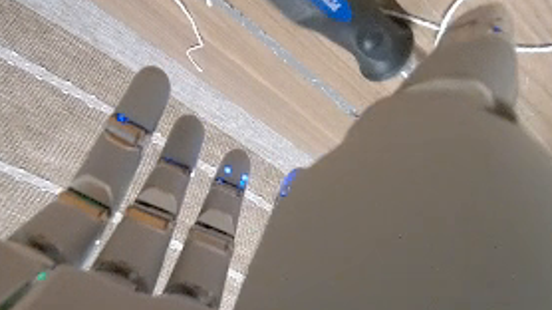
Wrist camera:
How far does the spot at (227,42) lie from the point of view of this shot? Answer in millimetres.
The estimated depth of the spot at (227,42) from the camera is 385mm.
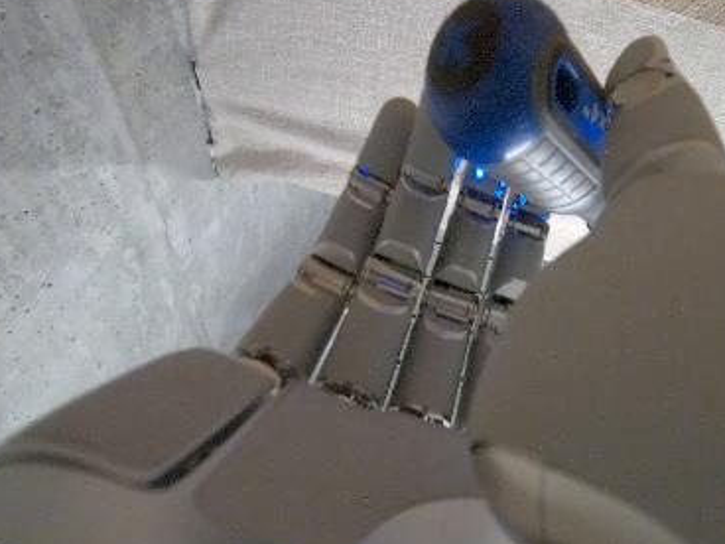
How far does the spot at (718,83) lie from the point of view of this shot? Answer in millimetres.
The estimated depth of the spot at (718,83) from the camera is 546mm.
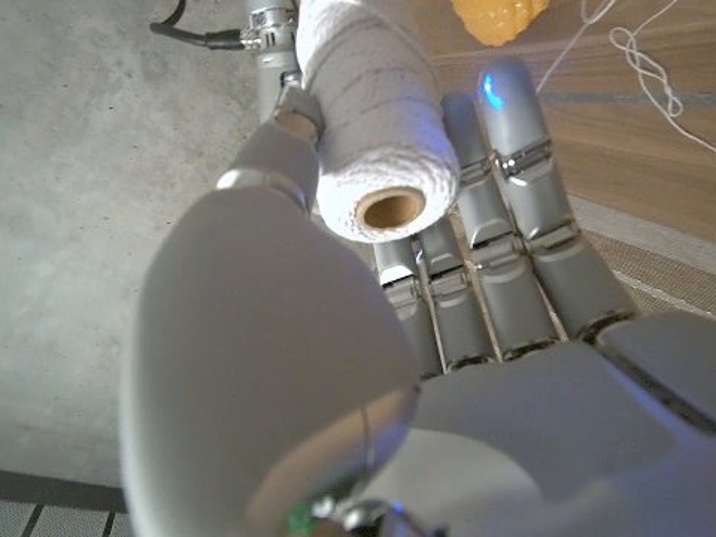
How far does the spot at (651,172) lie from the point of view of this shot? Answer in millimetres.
The estimated depth of the spot at (651,172) from the camera is 432mm.
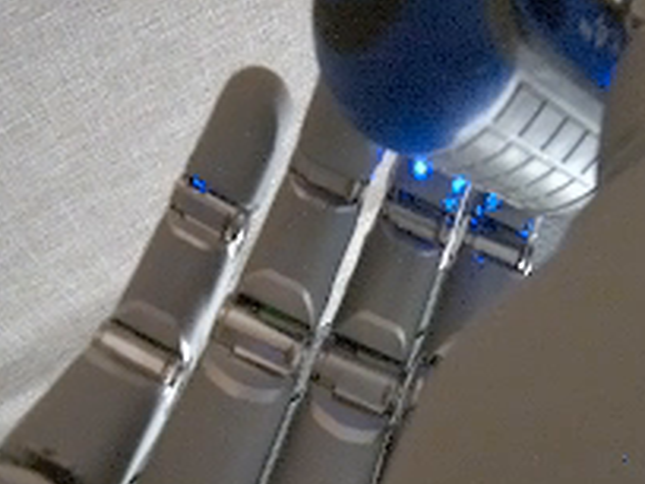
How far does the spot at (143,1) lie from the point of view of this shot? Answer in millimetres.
The estimated depth of the spot at (143,1) from the camera is 562mm.
